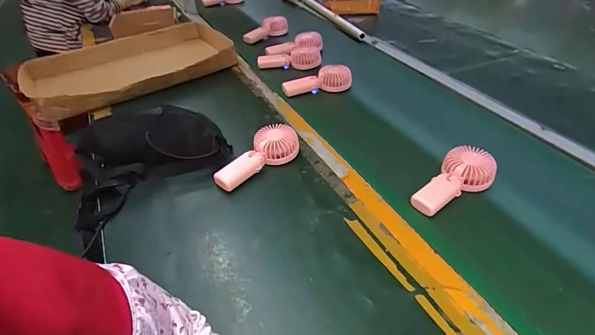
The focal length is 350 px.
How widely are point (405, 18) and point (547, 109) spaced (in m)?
0.594

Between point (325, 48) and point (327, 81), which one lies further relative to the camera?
point (325, 48)

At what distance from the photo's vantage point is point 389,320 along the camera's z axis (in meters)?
0.440

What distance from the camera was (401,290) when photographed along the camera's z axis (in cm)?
47.1

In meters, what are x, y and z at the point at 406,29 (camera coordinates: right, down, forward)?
(0.396, -0.502, 1.273)

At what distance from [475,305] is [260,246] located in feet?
0.996

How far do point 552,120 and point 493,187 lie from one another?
1.658ft

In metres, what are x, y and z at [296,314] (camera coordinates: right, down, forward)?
(-0.001, 0.191, 0.453)

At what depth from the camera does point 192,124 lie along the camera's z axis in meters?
0.667

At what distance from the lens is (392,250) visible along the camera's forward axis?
1.697 ft

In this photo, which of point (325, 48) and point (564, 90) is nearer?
point (564, 90)

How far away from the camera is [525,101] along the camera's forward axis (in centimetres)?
95.8

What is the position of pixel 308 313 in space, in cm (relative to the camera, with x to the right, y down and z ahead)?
(1.4, 19.0, 45.3)

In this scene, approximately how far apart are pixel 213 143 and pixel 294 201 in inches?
7.83

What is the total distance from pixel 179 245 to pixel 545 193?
0.611 metres

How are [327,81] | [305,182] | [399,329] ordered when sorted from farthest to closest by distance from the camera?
[327,81], [305,182], [399,329]

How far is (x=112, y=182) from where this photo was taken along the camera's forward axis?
60.2 cm

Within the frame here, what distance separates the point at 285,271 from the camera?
0.504m

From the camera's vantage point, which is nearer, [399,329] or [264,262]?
[399,329]

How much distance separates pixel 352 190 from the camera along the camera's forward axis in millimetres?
618

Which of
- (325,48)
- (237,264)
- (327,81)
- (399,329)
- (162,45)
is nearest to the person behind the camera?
(399,329)

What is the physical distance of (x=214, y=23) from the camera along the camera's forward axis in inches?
56.61

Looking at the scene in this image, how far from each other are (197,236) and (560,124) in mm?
977
